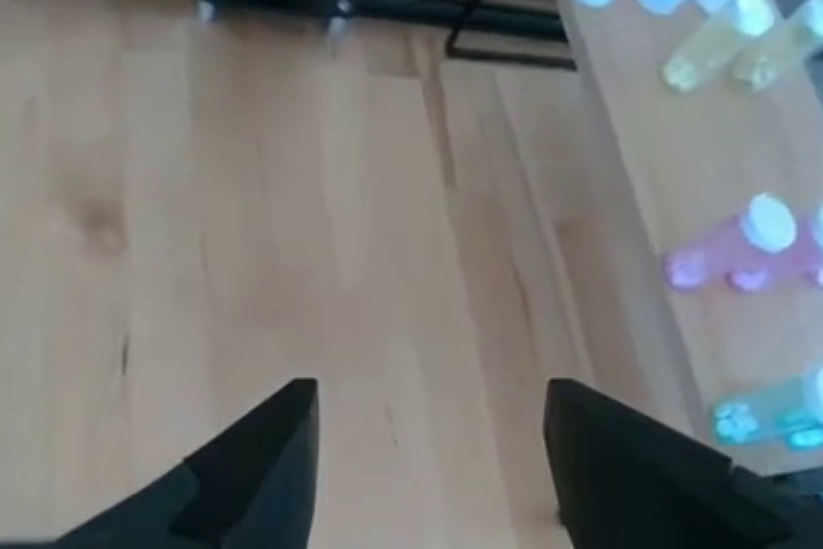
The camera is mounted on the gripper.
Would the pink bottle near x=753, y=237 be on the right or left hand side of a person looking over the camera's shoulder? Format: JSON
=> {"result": "right"}
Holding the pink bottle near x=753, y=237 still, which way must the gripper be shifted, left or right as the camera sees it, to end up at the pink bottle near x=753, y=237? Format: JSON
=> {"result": "right"}
